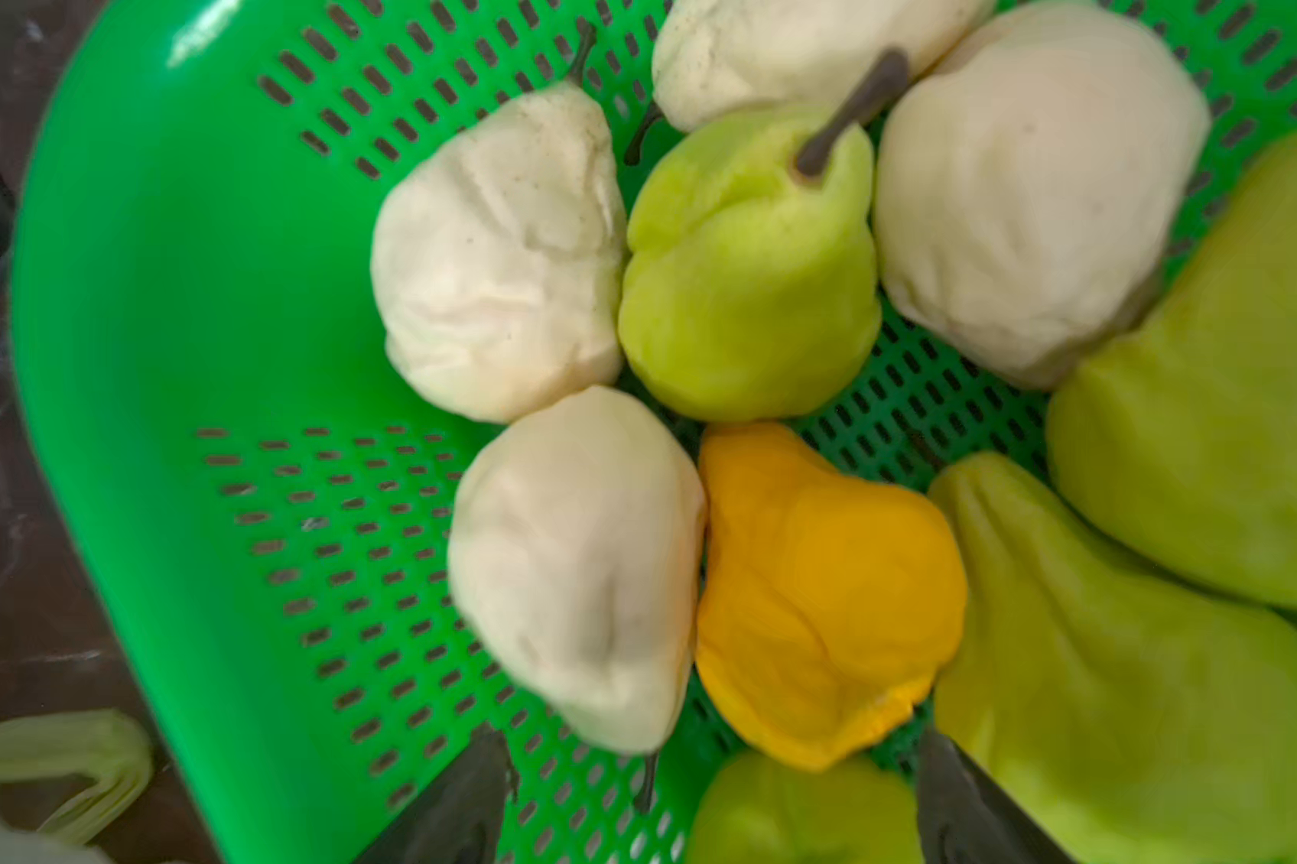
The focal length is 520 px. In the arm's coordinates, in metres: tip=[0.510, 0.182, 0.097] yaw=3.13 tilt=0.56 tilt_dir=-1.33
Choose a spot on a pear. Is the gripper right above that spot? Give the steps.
Pear: pixel (751, 310)
Spot straight below the gripper: (727, 699)
Error right in the image ≈ 0.007 m
Error up in the image ≈ 0.084 m
Image right, in the arm's axes = (cos(yaw), sin(yaw)) = (cos(3.13), sin(3.13)) = (-1.000, 0.012)
Image up, in the arm's axes = (-sin(yaw), cos(yaw)) = (-0.012, -1.000)
Move = error right × image right + error up × image up = 0.007 × (-1.000, 0.012) + 0.084 × (-0.012, -1.000) = (-0.008, -0.084) m
Target = tip + move = (0.510, 0.182) + (-0.008, -0.084) = (0.502, 0.098) m
Distance to move = √((-0.008)² + (-0.084)²) = 0.084 m
Lined up (within 0.02 m)? 0.084 ≥ 0.02, so no
